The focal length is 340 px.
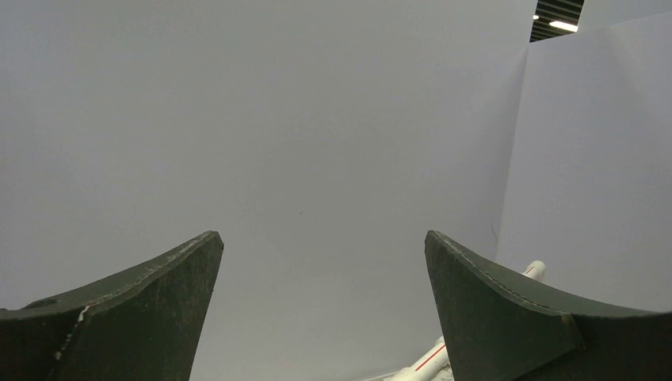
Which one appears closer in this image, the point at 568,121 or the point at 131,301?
the point at 131,301

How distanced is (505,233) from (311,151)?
0.642m

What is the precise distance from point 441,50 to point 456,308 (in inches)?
30.88

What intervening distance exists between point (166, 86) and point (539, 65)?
2.835 feet

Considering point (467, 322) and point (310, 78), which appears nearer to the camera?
point (467, 322)

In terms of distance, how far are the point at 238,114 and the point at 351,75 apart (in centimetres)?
24.7

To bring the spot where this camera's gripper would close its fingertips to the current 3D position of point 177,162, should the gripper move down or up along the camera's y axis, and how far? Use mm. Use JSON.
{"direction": "up", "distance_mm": 79}

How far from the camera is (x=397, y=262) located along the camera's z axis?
88.1 cm

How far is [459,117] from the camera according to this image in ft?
2.758

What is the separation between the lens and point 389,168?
31.65 inches

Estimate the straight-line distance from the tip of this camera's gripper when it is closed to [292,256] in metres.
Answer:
0.638

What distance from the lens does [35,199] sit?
569mm

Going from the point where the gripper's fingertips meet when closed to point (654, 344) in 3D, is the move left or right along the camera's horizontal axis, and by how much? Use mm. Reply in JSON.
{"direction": "right", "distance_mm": 51}

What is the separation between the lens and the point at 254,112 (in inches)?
26.10

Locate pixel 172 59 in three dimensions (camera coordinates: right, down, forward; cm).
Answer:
(-29.0, -23.4, 59.2)

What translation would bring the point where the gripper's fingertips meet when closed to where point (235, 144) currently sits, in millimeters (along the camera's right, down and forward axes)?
(-193, -115, 516)

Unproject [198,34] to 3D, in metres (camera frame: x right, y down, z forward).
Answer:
(-0.246, -0.280, 0.596)

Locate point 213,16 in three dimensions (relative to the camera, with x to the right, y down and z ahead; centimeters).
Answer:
(-22.0, -31.3, 59.8)

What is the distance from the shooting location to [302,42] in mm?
664

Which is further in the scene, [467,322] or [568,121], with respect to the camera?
[568,121]

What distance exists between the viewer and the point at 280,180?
0.715 meters

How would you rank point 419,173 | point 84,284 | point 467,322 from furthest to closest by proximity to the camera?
1. point 419,173
2. point 84,284
3. point 467,322

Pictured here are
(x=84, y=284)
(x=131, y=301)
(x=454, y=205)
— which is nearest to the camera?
(x=131, y=301)

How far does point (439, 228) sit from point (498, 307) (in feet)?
2.799

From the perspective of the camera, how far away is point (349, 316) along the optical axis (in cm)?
86.8

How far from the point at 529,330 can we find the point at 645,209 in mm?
841

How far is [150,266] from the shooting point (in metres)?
0.101
